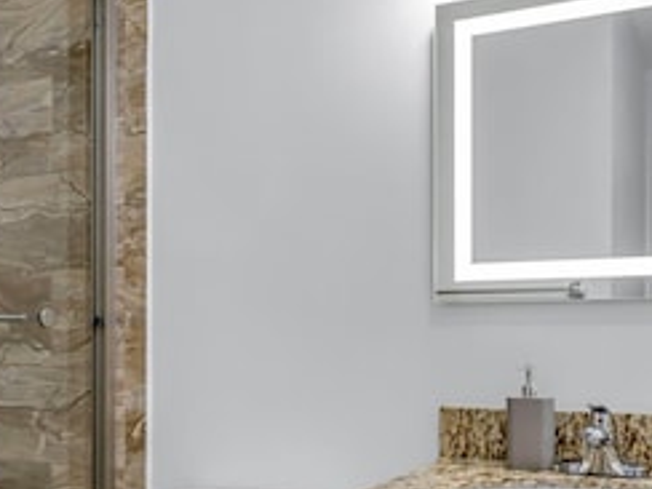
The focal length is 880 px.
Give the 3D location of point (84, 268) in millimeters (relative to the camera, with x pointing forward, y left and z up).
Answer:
(2132, 580, -63)

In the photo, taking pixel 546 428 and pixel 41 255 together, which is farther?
pixel 41 255

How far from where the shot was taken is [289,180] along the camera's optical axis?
1931 mm

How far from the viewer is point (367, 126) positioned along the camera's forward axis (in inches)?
73.0

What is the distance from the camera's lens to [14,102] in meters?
2.10

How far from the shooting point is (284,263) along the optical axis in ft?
6.29

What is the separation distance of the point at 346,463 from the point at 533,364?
1.48 feet

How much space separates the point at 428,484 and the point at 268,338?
0.60 metres

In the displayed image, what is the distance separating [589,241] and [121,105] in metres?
1.17

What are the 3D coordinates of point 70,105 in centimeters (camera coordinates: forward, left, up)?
(217, 61, 32)

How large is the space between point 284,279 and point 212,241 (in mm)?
212

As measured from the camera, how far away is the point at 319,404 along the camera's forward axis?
1.85 m

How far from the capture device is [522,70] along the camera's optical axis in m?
1.72

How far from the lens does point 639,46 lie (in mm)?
1627

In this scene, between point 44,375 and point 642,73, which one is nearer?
point 642,73

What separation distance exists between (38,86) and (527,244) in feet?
3.96

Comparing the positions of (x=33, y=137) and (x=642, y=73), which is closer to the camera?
(x=642, y=73)

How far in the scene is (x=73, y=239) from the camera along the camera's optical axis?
6.99 feet

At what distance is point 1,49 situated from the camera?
2.10 meters

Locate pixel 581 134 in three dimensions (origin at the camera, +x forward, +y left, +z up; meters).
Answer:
(1.66, -0.48, 0.20)

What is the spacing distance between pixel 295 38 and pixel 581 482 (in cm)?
110
